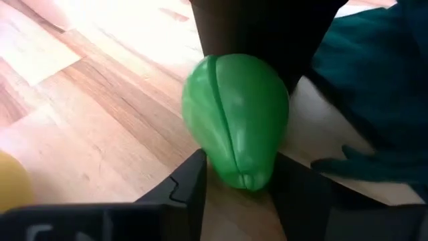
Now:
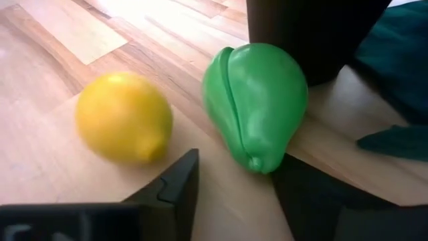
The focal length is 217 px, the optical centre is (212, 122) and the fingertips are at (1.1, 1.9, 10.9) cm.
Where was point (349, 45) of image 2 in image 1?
[306, 55]
